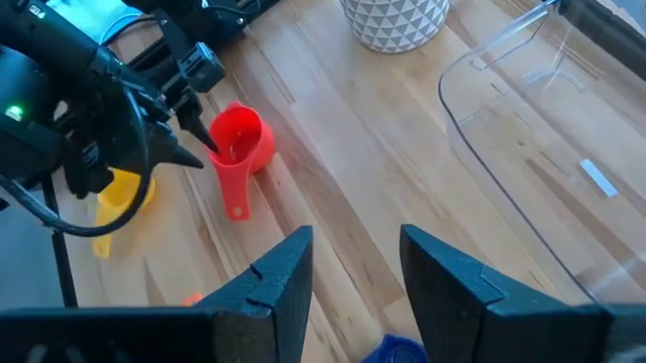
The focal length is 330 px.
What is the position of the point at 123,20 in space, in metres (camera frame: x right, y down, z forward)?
(-0.382, -0.302, 0.601)

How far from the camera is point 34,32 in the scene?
229mm

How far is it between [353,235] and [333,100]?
0.585 ft

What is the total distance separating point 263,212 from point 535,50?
1.217 feet

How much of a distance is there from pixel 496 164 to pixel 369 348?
0.235 metres

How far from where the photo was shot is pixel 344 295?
358mm

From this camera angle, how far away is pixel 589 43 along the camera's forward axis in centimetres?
35.3

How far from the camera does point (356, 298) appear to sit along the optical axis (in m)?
0.354

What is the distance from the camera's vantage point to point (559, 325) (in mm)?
43

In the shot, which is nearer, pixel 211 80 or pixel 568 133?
pixel 211 80

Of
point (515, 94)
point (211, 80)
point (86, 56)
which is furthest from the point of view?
point (515, 94)

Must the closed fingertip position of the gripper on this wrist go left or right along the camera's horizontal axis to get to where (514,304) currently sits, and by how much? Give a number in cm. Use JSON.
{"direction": "right", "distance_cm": 2.3}

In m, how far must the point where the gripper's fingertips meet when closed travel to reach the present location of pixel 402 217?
0.264

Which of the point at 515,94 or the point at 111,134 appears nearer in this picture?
the point at 111,134

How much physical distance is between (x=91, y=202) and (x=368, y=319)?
459mm

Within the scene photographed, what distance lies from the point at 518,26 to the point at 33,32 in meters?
0.461

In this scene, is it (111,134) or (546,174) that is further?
(546,174)

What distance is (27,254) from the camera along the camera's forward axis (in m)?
0.517

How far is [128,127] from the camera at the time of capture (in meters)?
0.264

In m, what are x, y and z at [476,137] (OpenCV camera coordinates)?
(0.164, -0.050, 0.363)

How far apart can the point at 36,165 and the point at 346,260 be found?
11.14 inches

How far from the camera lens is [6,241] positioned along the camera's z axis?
1.771 feet

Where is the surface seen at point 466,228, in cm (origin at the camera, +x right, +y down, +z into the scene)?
(14.4, 4.8, 34.0)

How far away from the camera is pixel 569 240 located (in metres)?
0.310

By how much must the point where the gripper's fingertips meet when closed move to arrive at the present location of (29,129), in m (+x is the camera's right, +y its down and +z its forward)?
(-0.207, -0.054, 0.103)

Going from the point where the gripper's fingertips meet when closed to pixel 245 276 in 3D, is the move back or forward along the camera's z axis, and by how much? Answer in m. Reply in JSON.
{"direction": "back", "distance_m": 0.040}

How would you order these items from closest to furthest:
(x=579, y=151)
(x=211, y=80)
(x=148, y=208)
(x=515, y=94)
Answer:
(x=211, y=80)
(x=579, y=151)
(x=515, y=94)
(x=148, y=208)
